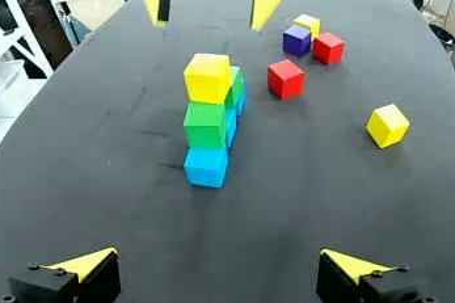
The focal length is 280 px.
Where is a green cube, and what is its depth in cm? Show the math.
Pixel: (206, 120)
Endpoints: (205, 104), (205, 148)
Size in pixels = 148 − 104 = 44 px
True size ≈ 3.7 cm
Depth = focal length × true size ÷ size in pixels = 280 × 3.7 ÷ 44 = 23.5 cm
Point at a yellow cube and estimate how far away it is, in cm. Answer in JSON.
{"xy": [386, 126], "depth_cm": 23.5}
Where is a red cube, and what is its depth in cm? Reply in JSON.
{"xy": [285, 75], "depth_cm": 29.0}
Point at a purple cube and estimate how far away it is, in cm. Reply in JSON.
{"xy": [296, 36], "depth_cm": 33.5}
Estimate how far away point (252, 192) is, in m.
0.244
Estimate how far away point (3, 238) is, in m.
0.239
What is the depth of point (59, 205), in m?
0.259
